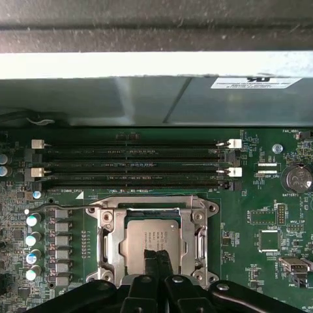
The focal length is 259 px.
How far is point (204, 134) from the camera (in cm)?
20.1
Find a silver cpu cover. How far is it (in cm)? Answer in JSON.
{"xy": [111, 244], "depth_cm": 19.3}
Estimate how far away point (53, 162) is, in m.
0.197
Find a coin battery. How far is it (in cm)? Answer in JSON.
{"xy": [297, 179], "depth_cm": 19.6}
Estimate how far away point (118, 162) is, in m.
0.200
